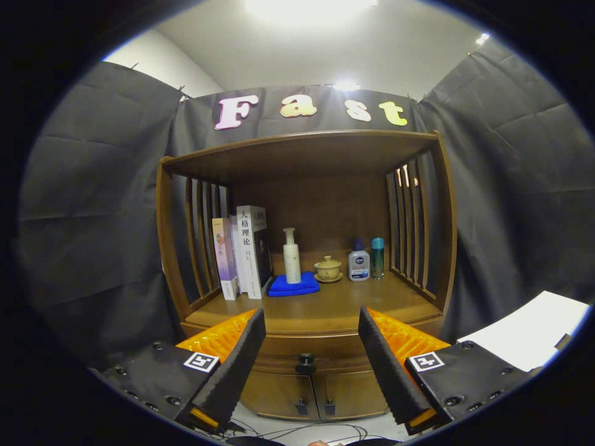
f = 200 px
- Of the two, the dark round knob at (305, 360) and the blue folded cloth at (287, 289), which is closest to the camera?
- It's the dark round knob.
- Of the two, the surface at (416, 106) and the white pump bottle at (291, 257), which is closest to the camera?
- It's the white pump bottle at (291, 257).
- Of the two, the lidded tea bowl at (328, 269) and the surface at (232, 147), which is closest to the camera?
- It's the surface at (232, 147).
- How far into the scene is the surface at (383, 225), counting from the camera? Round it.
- Roughly 64 cm from the viewpoint.
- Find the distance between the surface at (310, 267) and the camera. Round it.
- It's roughly 67 cm from the lens.
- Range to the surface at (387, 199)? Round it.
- That's 63 cm.
